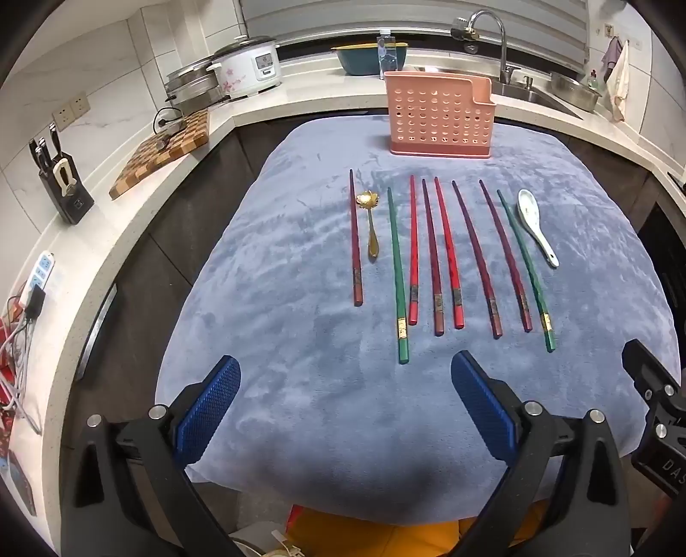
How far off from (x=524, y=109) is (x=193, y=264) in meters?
0.929

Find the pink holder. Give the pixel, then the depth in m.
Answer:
[437,113], 0.339 m

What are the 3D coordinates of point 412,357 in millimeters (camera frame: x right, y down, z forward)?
(58, 66, 208)

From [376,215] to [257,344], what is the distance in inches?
7.95

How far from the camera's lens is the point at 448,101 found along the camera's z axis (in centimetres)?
31.9

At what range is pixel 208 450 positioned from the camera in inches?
6.87

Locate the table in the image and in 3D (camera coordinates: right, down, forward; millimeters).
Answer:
(300, 385), at (-36, 90, 206)

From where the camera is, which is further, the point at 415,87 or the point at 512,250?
the point at 415,87

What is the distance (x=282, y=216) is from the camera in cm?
34.1

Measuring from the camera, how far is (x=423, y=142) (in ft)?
1.265

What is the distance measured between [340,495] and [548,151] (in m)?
0.674

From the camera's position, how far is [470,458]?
149 millimetres

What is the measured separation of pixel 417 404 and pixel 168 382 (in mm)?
244

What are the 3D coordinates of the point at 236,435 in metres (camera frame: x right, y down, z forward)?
(-0.092, 0.134, 0.183)

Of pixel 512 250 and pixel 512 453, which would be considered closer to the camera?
pixel 512 453

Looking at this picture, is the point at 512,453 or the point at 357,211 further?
the point at 357,211

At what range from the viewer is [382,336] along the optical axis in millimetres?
223

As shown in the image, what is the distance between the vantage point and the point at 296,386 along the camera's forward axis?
0.206 m

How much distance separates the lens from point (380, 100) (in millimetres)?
543
